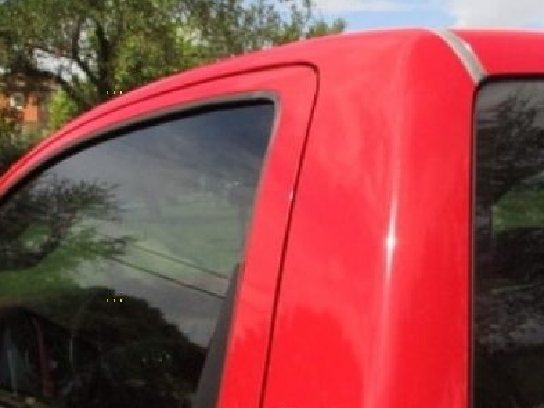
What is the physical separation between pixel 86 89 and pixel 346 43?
2269 cm

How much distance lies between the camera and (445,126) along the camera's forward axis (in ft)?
4.60

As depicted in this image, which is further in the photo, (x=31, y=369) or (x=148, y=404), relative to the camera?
(x=31, y=369)

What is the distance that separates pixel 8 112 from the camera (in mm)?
30181

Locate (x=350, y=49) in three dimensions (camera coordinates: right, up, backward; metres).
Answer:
(0.12, 0.24, -1.52)

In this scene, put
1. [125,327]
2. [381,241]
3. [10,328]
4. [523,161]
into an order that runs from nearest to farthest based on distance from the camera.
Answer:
[381,241] < [523,161] < [125,327] < [10,328]

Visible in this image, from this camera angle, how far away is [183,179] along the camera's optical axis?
179 centimetres

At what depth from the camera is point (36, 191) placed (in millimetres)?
2144

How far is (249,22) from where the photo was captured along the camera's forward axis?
2309 cm

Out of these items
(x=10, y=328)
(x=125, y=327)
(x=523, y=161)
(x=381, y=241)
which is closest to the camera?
(x=381, y=241)

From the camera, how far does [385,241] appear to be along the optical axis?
1.32 meters

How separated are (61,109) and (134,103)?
4844 centimetres

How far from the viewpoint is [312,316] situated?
1369 mm

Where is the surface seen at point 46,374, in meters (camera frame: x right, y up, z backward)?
(-0.46, -0.35, -2.02)

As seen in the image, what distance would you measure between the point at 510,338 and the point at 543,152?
1.15ft

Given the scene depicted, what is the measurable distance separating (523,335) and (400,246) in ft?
1.00

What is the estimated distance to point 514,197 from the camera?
1521 mm

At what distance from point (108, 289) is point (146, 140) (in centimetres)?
30

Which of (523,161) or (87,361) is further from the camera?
(87,361)

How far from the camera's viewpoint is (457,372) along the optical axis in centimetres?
131

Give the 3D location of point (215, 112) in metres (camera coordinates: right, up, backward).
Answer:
(-0.10, 0.16, -1.74)

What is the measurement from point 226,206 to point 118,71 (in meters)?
18.9

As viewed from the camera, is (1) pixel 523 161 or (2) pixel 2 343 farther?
(2) pixel 2 343
